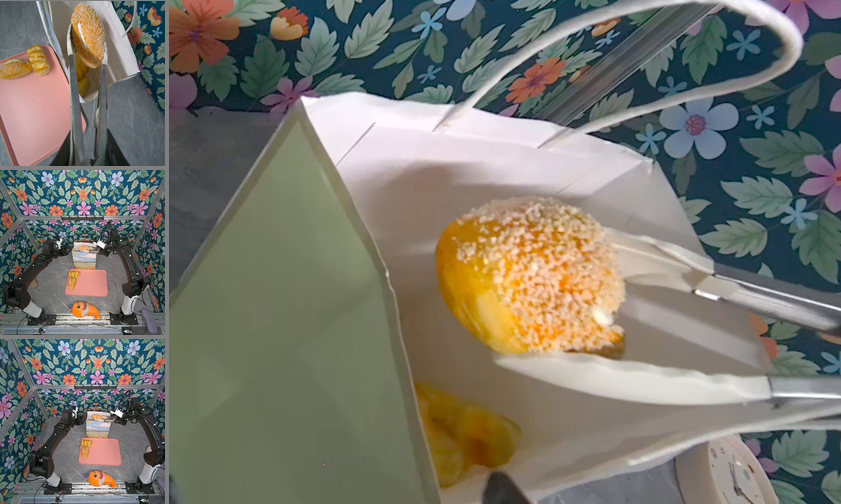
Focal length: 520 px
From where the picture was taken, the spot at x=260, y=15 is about 15.0 inches away.
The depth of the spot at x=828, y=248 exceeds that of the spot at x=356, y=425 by 24.0 inches.
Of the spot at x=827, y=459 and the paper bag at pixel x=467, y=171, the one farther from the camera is the spot at x=827, y=459.
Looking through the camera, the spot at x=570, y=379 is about 7.5 inches away.
